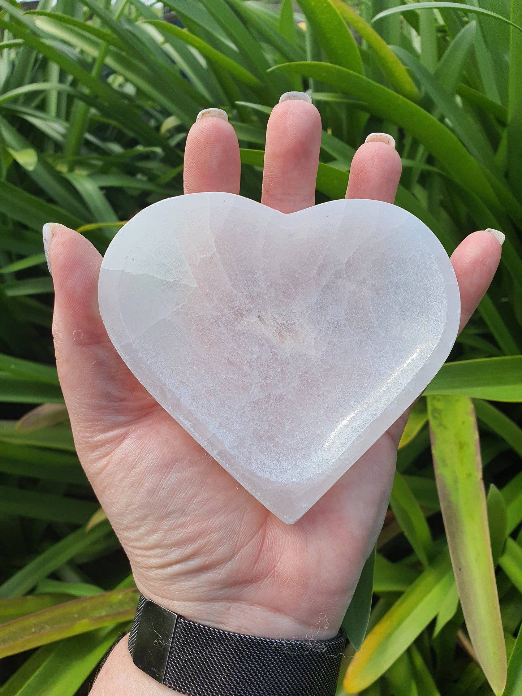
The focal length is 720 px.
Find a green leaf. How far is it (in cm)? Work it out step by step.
Position in the image: (406, 120)
Edges: (283, 64), (500, 210)
Size in the image = sqrt((500 - 283)^2 + (210 - 64)^2) = 262 px
Physical size ≈ 10.3 cm
Depth = focal length * physical size / size in the image = 720 * 10.3 / 262 = 28.3 cm
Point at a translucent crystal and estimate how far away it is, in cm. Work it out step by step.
Position in the image: (280, 329)
Edges: (99, 293), (444, 360)
Size in the image = sqrt((444 - 99)^2 + (360 - 293)^2) = 351 px
Physical size ≈ 11.7 cm
Depth = focal length * physical size / size in the image = 720 * 11.7 / 351 = 24.0 cm
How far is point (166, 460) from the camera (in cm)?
23.2
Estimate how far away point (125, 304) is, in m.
0.227
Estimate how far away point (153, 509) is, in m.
0.232
